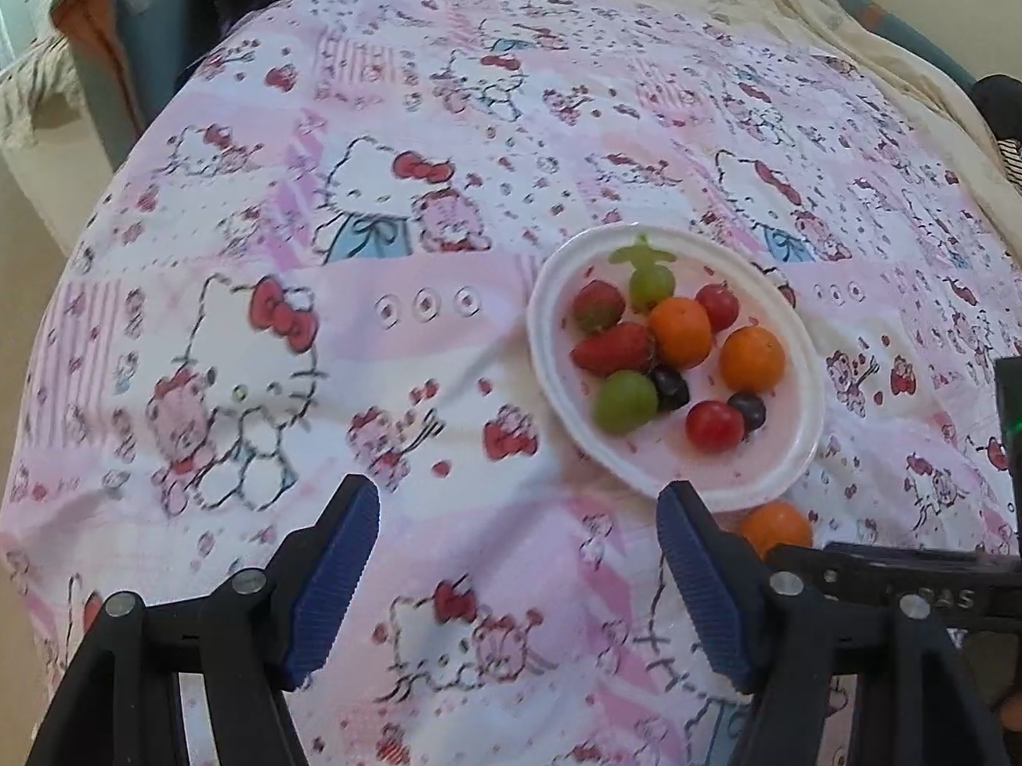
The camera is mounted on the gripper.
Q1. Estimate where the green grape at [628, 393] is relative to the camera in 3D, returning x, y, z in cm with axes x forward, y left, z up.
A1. (24.2, -5.7, -1.6)

